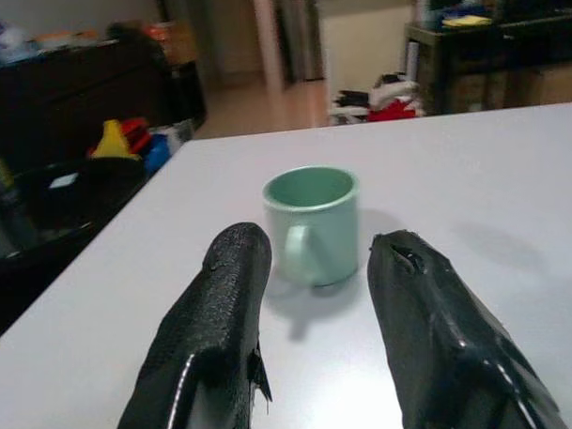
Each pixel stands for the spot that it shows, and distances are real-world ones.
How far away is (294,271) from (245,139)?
468mm

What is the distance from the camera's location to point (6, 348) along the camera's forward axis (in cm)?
32.4

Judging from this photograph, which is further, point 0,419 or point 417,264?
point 0,419

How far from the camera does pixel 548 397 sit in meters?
0.06

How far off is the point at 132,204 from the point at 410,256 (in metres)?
0.52

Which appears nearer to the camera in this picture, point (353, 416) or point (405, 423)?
point (405, 423)

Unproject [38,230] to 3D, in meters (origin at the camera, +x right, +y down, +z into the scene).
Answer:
(-0.683, 0.045, 1.059)

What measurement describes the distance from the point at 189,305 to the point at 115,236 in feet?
1.46

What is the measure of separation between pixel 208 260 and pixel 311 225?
22.5 cm

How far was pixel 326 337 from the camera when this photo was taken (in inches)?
11.18

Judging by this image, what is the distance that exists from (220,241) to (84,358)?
277 mm

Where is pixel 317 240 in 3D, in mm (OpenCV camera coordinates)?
(26, 22, 310)

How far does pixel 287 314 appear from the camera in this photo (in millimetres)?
311

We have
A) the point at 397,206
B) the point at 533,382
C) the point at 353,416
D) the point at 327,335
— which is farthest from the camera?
the point at 397,206

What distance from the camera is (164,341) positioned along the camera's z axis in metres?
0.06

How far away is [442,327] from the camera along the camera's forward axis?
6.1 centimetres

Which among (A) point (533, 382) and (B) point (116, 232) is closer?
(A) point (533, 382)

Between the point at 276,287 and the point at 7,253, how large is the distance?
3.087ft

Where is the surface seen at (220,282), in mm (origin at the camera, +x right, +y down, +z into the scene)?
(-12, 12, 69)

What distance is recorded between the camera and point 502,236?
0.36 m

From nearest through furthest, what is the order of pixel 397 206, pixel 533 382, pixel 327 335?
pixel 533 382, pixel 327 335, pixel 397 206

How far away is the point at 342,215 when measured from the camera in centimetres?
31.0

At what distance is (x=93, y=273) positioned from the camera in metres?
0.40
